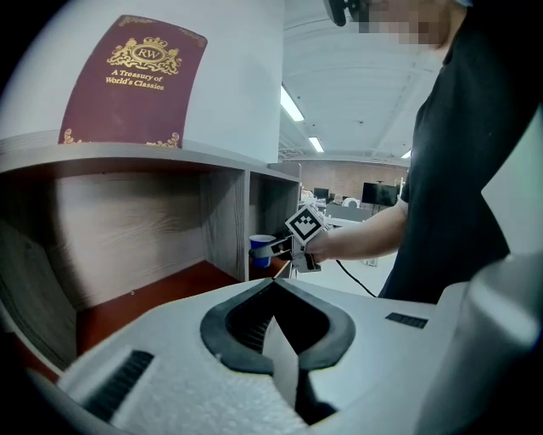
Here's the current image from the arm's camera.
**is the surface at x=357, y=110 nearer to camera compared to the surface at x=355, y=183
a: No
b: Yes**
b: Yes

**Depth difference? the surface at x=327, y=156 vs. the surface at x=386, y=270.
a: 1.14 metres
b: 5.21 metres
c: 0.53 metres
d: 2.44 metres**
d: 2.44 metres

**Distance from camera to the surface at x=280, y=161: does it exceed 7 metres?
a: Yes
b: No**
b: No

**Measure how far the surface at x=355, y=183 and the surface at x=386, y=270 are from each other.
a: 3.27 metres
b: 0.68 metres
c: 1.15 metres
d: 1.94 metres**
a: 3.27 metres

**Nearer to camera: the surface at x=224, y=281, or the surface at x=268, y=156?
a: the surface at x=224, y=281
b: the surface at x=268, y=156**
a: the surface at x=224, y=281

